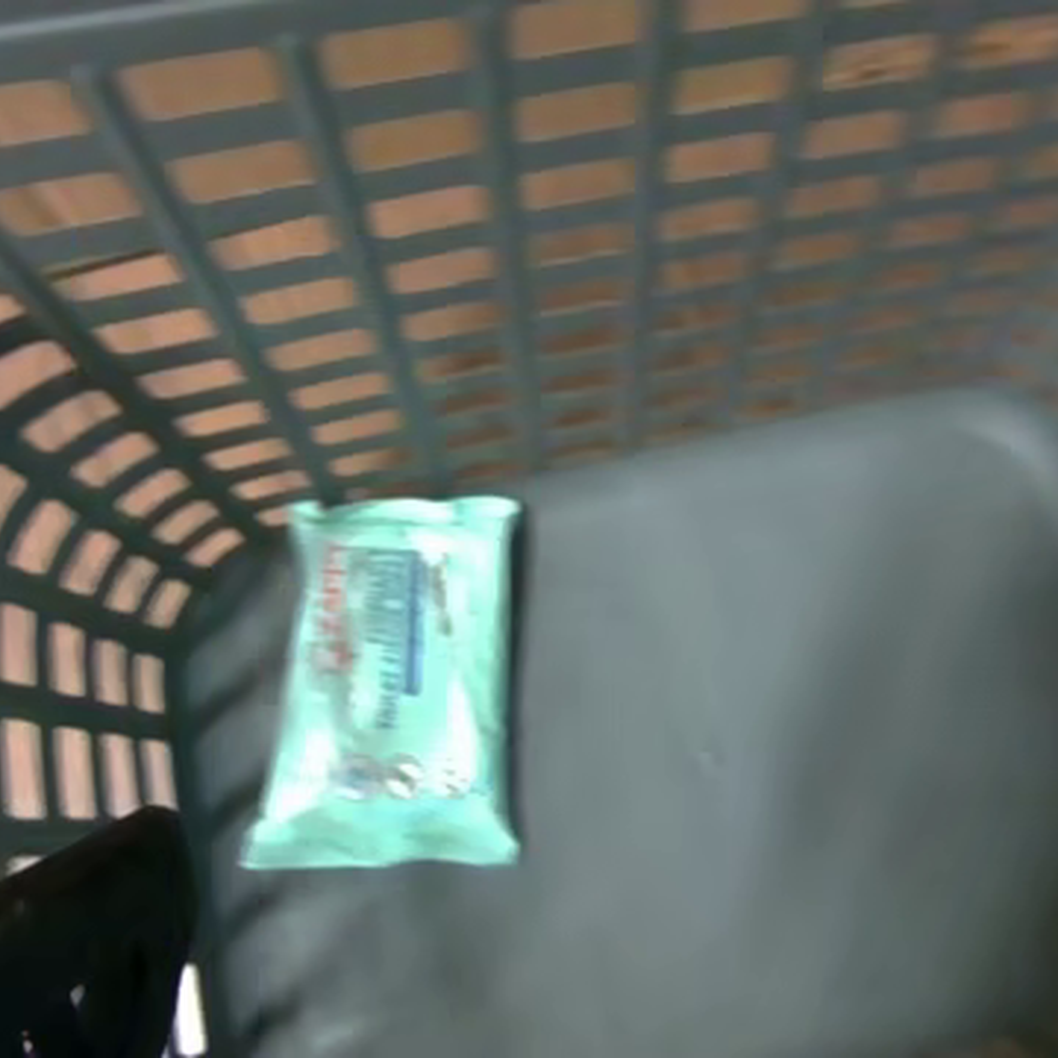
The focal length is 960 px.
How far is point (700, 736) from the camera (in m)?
0.349
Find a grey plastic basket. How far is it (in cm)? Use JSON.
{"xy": [160, 268], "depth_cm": 21.6}
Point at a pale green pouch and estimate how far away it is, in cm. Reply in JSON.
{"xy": [383, 794], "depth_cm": 31.2}
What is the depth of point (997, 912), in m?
0.334
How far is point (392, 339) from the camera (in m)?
0.266
